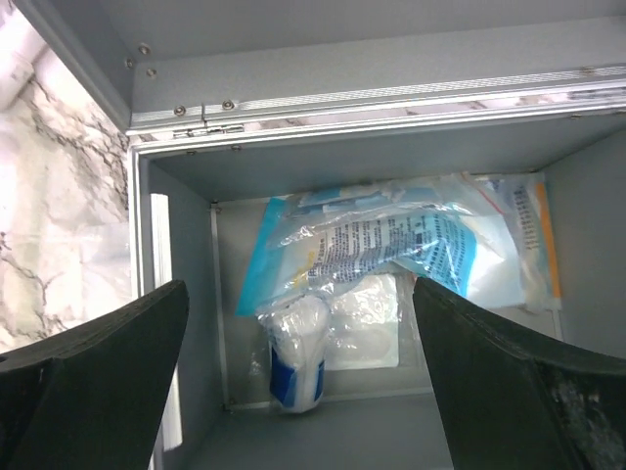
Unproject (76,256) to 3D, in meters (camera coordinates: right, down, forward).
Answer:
(-0.180, 0.014, 0.287)

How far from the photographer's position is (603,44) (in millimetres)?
174

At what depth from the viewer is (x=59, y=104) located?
30.1 cm

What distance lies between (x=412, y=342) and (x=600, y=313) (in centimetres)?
11.5

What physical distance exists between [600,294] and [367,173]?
15.8 cm

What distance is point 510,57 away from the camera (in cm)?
17.5

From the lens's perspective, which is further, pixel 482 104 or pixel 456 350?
pixel 482 104

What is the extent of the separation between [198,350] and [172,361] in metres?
0.098

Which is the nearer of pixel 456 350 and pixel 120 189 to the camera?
pixel 456 350

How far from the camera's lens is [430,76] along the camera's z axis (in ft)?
0.566

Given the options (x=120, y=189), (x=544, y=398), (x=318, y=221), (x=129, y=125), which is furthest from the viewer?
(x=120, y=189)

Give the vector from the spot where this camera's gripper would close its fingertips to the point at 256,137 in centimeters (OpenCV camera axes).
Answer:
(-2.0, -6.4, 2.3)

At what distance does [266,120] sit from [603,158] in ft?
0.653

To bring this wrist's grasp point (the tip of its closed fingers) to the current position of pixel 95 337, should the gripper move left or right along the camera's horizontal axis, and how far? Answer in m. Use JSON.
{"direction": "left", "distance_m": 0.046}

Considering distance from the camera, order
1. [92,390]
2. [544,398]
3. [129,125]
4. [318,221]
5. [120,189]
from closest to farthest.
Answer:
[544,398], [92,390], [129,125], [318,221], [120,189]

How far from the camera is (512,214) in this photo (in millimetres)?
265

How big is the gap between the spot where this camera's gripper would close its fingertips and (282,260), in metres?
0.096

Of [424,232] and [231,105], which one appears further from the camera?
[424,232]

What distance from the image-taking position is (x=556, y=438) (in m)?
0.062

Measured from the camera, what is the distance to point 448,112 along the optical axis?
0.172 meters

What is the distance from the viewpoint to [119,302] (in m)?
0.283

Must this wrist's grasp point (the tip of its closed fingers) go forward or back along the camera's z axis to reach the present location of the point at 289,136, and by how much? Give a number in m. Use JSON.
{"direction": "forward", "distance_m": 0.024}

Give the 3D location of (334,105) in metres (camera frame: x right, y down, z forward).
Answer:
(0.008, -0.058, 0.170)

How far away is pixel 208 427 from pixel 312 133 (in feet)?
0.598

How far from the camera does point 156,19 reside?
6.15 inches

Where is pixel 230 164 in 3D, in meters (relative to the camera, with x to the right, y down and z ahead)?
(-0.044, -0.037, 0.200)

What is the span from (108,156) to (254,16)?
19.4cm
